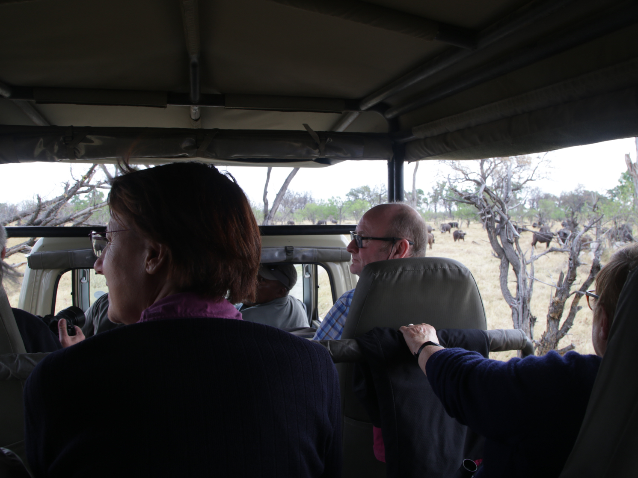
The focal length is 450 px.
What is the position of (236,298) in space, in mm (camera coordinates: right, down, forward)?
(-252, 182, 1402)

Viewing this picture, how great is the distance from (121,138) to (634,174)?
31.0ft

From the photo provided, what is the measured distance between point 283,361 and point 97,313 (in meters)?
2.32

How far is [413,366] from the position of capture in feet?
5.81

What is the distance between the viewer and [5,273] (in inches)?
42.9

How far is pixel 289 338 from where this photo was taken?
1.10 m

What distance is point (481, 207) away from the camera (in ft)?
26.5

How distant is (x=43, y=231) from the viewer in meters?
3.07

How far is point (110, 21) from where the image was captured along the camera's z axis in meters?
2.07

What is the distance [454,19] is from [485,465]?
1696 mm

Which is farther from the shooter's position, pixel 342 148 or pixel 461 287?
pixel 342 148

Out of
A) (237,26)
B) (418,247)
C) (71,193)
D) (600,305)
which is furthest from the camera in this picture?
(71,193)

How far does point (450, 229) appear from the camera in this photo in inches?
599

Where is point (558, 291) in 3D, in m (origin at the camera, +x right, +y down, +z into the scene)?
(3.67, 0.81, 6.96)

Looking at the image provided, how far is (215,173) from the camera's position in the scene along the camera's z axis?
1346 mm

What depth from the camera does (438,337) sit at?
1755mm

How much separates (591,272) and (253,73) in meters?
5.87

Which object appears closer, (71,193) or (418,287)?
(418,287)

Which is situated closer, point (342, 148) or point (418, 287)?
point (418, 287)

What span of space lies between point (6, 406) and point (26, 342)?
1.32 feet

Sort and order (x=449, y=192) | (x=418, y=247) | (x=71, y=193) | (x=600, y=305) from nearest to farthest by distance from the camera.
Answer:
(x=600, y=305) < (x=418, y=247) < (x=71, y=193) < (x=449, y=192)

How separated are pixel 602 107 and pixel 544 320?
8059 mm

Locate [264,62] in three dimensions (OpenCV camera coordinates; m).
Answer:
(-0.31, -1.01, 2.59)
